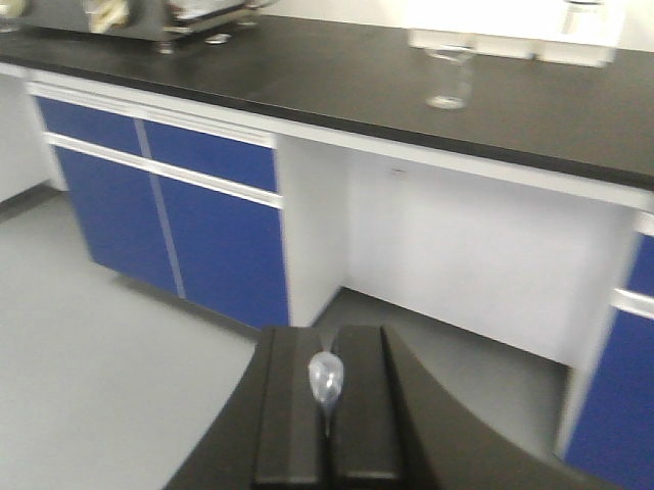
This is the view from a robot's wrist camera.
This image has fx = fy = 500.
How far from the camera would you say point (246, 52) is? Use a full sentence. The distance between the lens and point (246, 52) is 1.28 m.
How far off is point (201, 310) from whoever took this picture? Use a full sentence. Point (201, 310) sits 1.55 m from the camera.
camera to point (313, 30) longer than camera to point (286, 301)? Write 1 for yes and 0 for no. 1
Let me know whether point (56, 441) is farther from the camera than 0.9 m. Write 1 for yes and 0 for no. 1
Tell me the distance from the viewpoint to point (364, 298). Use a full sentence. Point (364, 298) lies at roughly 1.59 m from the camera.
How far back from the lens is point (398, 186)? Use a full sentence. Point (398, 186) lies at roughly 1.30 m from the camera.
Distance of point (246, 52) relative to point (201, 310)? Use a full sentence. In the real scene, point (201, 310) and point (246, 52) are separated by 0.77 m, point to point.
